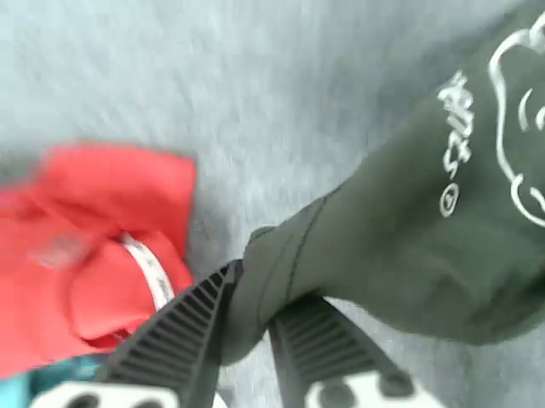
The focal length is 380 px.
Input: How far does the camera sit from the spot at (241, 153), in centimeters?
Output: ~26.3 centimeters
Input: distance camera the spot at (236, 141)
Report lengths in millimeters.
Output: ~263 millimeters
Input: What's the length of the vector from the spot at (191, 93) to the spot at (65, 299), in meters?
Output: ~0.151 meters
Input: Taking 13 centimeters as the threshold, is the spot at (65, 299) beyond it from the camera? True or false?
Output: true
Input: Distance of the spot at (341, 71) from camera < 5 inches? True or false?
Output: false
